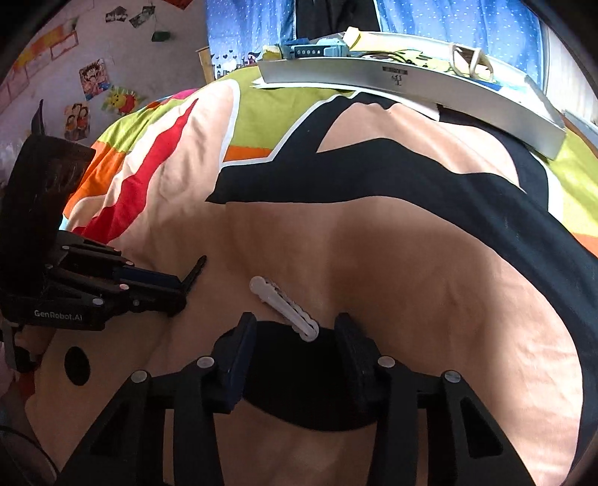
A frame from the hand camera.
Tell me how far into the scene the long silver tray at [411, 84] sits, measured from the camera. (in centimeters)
13.8 centimeters

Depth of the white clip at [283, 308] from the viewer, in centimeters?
13.8 centimeters

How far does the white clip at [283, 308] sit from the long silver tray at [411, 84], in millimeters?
213 millimeters

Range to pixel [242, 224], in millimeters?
175 millimeters

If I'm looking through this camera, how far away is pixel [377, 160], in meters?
0.139 meters

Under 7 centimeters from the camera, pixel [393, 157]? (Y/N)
N

